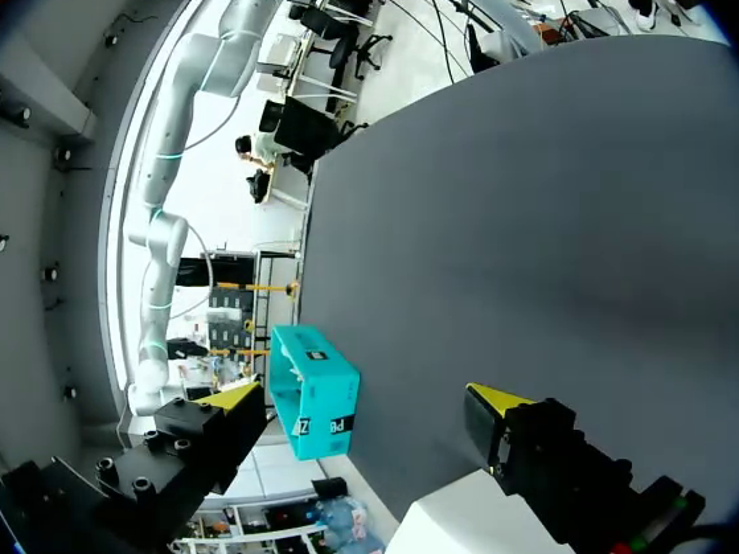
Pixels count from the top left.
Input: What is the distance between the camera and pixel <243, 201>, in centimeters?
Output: roughly 303.7 cm
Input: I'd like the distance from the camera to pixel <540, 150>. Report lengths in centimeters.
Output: roughly 31.1 cm
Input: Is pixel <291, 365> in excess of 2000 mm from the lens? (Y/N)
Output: N
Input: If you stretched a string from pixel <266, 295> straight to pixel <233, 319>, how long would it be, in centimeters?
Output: roughly 62.4 cm
